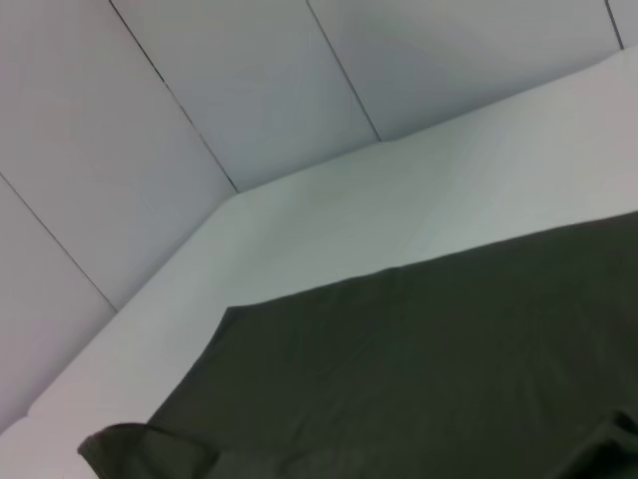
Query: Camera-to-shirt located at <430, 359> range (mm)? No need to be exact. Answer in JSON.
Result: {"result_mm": 483}
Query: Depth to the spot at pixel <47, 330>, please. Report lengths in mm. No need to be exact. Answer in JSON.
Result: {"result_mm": 952}
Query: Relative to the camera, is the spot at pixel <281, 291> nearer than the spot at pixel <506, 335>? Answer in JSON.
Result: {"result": false}
